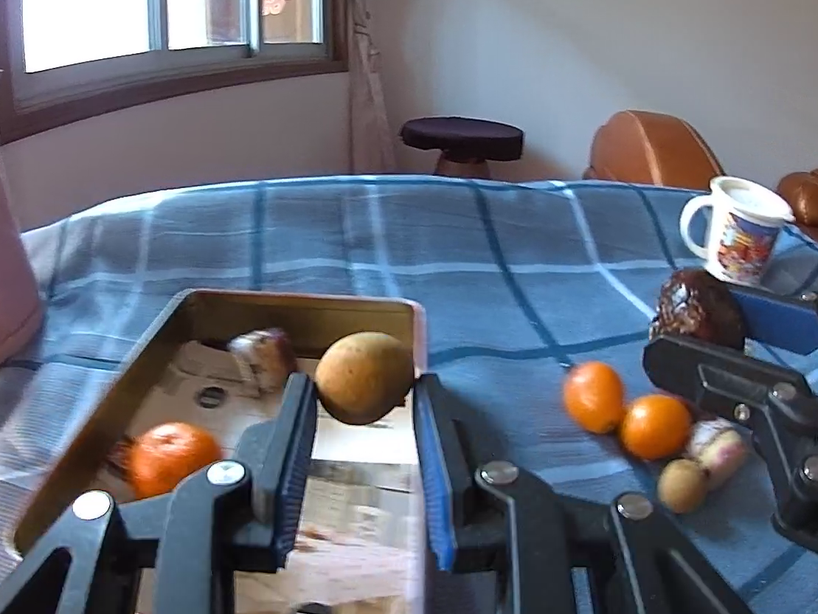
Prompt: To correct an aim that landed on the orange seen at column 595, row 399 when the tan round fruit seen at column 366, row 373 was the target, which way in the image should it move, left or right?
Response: left

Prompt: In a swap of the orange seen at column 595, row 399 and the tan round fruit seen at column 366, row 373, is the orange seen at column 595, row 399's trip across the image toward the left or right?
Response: left

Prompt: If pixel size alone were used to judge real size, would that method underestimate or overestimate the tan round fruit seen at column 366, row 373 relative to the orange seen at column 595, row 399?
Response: overestimate

